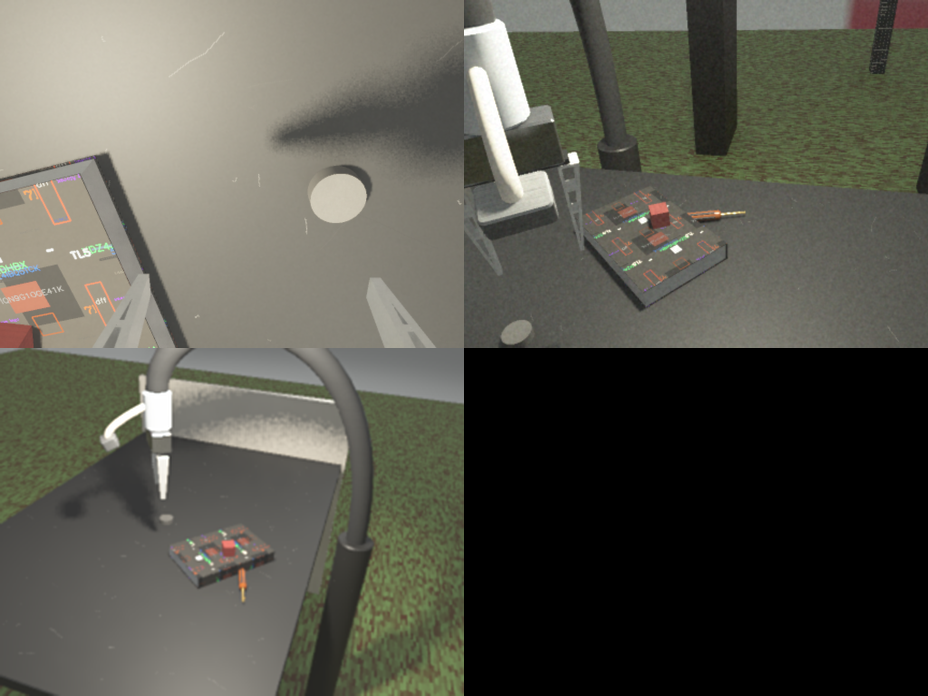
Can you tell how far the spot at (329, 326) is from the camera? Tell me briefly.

Approximately 32 cm.

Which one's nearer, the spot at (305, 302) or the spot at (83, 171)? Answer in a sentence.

The spot at (83, 171) is nearer.

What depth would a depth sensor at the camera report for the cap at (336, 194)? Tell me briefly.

Estimated at 26 cm.

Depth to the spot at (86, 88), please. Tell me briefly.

Estimated at 25 cm.

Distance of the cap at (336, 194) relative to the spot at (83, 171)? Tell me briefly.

Straight line: 15 cm.

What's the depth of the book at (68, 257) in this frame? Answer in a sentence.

The depth is 27 cm.

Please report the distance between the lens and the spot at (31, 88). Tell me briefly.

Depth: 25 cm.

